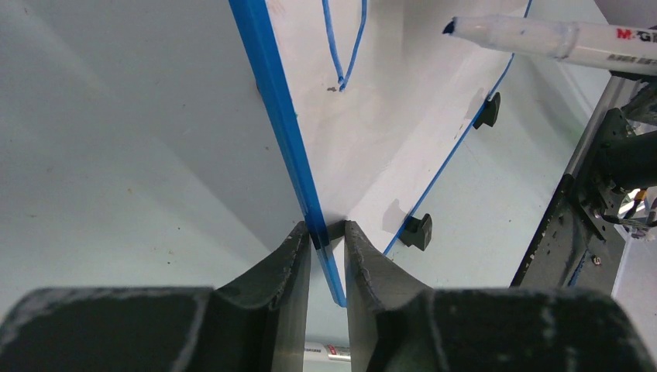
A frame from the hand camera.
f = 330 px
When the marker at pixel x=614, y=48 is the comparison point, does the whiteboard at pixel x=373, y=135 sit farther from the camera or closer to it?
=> farther
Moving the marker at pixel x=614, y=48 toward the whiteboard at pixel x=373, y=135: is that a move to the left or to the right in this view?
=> left
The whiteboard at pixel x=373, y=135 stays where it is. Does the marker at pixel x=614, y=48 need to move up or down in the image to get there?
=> down
